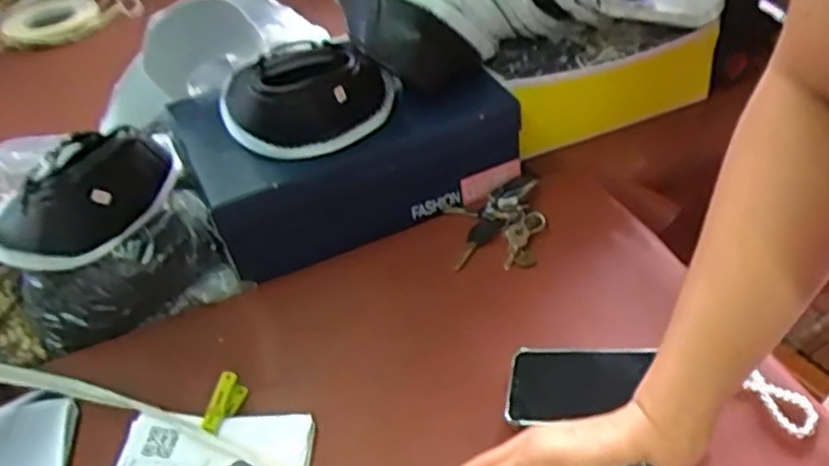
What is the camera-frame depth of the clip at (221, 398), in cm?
60.3
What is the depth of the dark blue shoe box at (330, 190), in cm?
78.3
